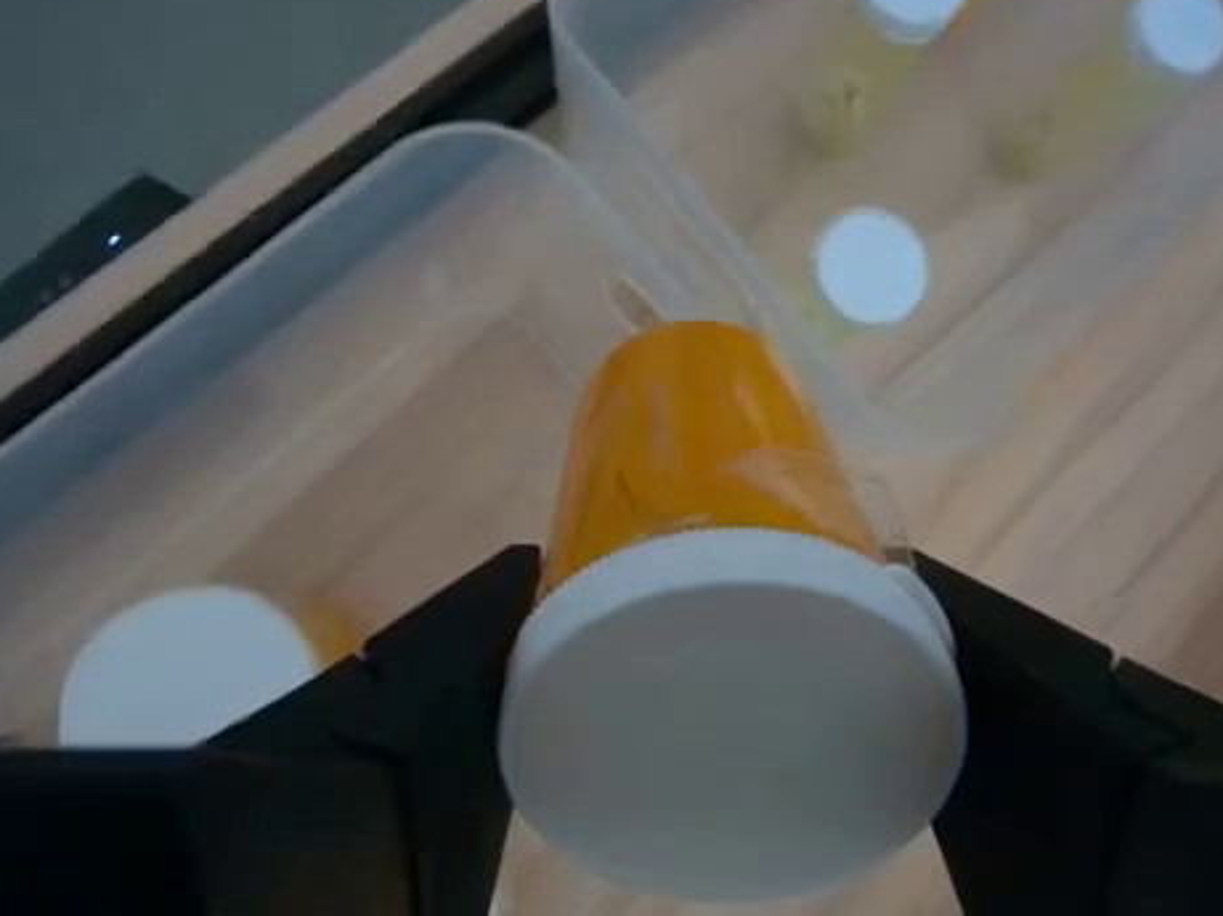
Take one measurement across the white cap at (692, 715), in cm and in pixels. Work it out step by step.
Real span ≈ 4.0 cm
Opposite edges: (502, 715), (964, 715)
Apparent span = 964 - 502 = 462 px
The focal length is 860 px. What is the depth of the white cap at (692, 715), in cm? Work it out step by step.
Depth = focal length · real span / apparent span = 860 · 4.0 / 462 = 7.4 cm
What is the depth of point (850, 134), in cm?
26.0
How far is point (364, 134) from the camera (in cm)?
23.4
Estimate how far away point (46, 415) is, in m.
0.209
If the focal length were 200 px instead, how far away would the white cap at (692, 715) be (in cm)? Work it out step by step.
Depth = focal length · real span / apparent span = 200 · 4.0 / 462 = 1.7 cm
